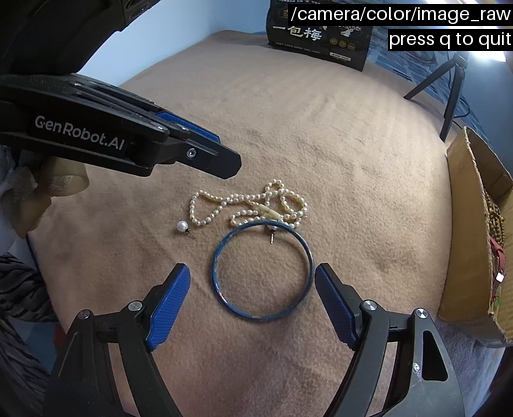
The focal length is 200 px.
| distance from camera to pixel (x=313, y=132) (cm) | 19 |
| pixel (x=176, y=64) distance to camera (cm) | 33 |
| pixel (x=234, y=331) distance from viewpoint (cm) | 11 |
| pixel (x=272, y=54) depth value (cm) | 32 |
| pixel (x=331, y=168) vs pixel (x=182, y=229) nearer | pixel (x=182, y=229) |
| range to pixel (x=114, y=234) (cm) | 15 |
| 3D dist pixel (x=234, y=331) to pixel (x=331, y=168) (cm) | 16 |
